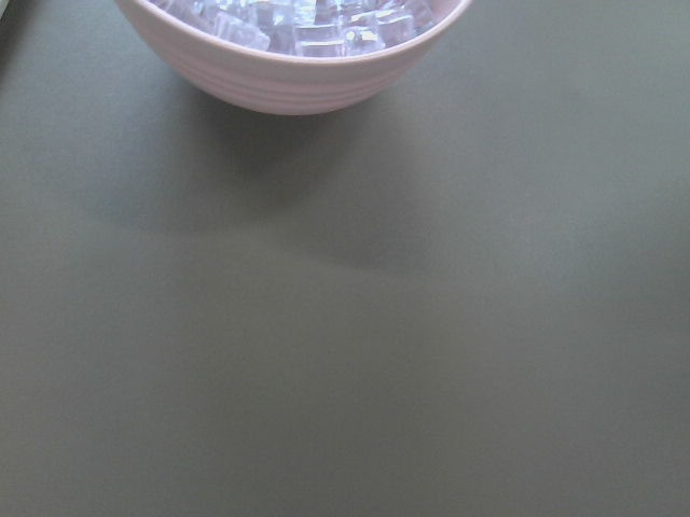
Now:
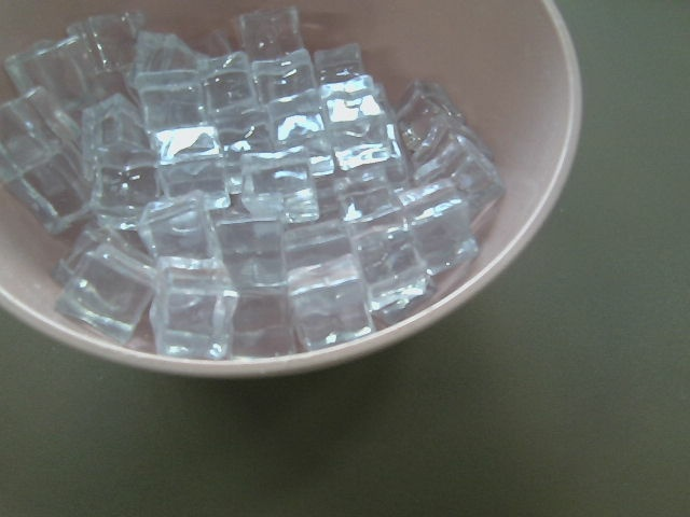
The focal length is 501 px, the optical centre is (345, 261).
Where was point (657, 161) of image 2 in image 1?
[580, 44]
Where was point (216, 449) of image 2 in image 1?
[264, 138]
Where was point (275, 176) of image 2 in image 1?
out of view
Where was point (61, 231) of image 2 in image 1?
out of view
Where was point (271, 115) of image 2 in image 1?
out of view
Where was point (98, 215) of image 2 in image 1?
out of view
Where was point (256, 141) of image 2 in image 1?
out of view
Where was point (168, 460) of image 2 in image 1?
[232, 137]
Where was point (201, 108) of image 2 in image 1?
out of view
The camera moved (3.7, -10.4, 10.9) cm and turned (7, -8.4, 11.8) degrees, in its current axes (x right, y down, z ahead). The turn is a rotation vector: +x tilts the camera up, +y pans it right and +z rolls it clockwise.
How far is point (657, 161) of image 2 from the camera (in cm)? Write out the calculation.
Same point in image 1: (580, 44)
Lens distortion: small
Without the rotation = (580, 44) rotated by (-7, 8.4, -11.8) degrees = (615, 49)
Parallax in y = 49 - 161 = -112 px
Pixels from centre = 49 - 261 = -212 px
Depth = (focal length × move down - pixels from centre × move ahead) / parallax = (501 × (-10.4) - (-212) × 10.9) / (-112) = (-5210.4 - (-2310.8)) / (-112) = -2899.6 / (-112) = 25.9 cm
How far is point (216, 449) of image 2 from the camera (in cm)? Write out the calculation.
Same point in image 1: (264, 138)
Lens distortion: small
Without the rotation = (264, 138) rotated by (-7, 8.4, -11.8) degrees = (322, 213)
Parallax in y = 213 - 449 = -236 px
Pixels from centre = 213 - 261 = -48 px
Depth = (focal length × move down - pixels from centre × move ahead) / parallax = (501 × (-10.4) - (-48) × 10.9) / (-236) = (-5210.4 - (-523.2)) / (-236) = -4687.2 / (-236) = 19.9 cm
